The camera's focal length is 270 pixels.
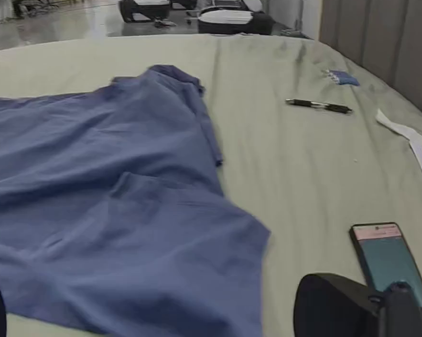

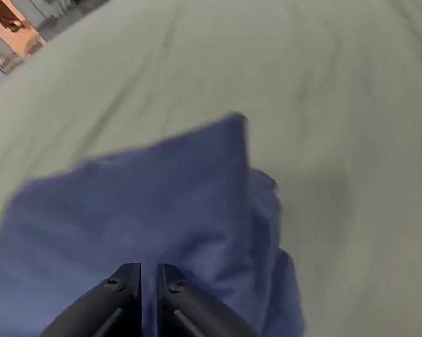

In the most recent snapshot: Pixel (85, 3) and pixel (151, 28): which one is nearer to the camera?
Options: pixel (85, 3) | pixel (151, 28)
pixel (151, 28)
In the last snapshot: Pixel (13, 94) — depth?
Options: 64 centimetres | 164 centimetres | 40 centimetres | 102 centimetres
64 centimetres
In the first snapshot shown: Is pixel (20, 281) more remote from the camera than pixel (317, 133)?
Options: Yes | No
No
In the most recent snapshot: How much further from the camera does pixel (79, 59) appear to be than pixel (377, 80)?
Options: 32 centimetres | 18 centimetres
32 centimetres
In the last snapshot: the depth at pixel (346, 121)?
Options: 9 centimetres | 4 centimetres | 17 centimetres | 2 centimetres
17 centimetres
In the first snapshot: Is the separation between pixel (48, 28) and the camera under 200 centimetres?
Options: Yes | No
No
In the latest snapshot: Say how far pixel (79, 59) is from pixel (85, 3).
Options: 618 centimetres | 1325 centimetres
618 centimetres
